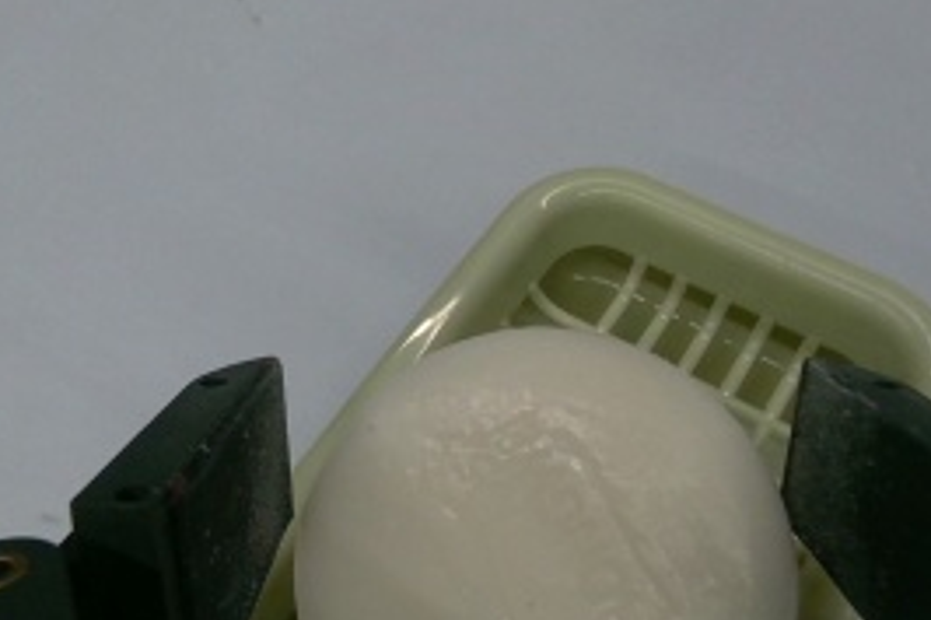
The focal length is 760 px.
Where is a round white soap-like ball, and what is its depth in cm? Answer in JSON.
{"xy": [544, 555], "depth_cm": 9.2}
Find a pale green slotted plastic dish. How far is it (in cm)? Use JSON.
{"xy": [614, 257], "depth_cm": 15.2}
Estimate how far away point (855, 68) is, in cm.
19.6
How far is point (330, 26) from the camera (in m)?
0.223
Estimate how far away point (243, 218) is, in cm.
19.2
